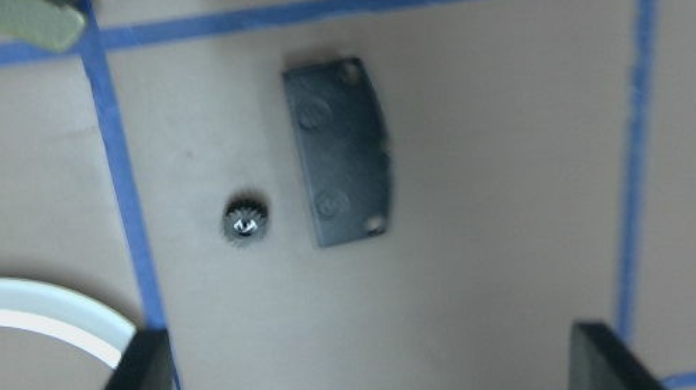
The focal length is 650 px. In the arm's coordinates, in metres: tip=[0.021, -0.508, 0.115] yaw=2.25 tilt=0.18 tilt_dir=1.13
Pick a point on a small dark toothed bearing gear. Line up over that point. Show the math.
Small dark toothed bearing gear: pixel (247, 213)
Spot straight below the gripper: (320, 152)
Error right in the picture: about -0.033 m
Error up in the picture: about -0.028 m
Picture right, in the arm's axes = (cos(yaw), sin(yaw)) = (cos(2.25), sin(2.25)) = (-0.628, 0.778)
Picture up, in the arm's axes = (-sin(yaw), cos(yaw)) = (-0.778, -0.628)
Move = error right * picture right + error up * picture up = -0.033 * (-0.628, 0.778) + (-0.028) * (-0.778, -0.628) = (0.043, -0.008) m
New position = tip + move = (0.021, -0.508) + (0.043, -0.008) = (0.064, -0.516) m
Length of the move = sqrt(0.043^2 + (-0.008)^2) = 0.044 m
Lined up before moving (within 0.02 m)? 0.044 >= 0.02, so no
